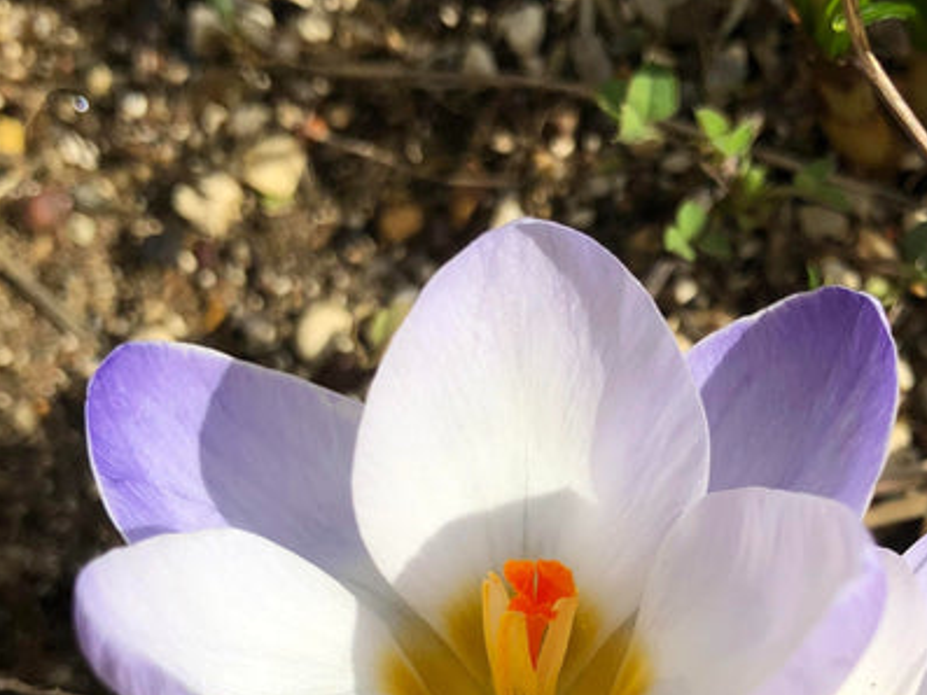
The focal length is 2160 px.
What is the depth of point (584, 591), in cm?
18.1
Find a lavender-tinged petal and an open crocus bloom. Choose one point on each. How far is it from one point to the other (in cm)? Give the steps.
Lavender-tinged petal: at (526, 427), depth: about 17.5 cm
Open crocus bloom: at (491, 593), depth: about 17.6 cm
Difference in the image plane: about 1.4 cm
Depth difference = 17.6 - 17.5 = 0.1 cm
Distance = sqrt(difference in the image plane^2 + depth difference^2) = sqrt(1.4^2 + 0.1^2) = 1.4 cm
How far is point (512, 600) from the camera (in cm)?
17.7
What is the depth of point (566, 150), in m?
0.252
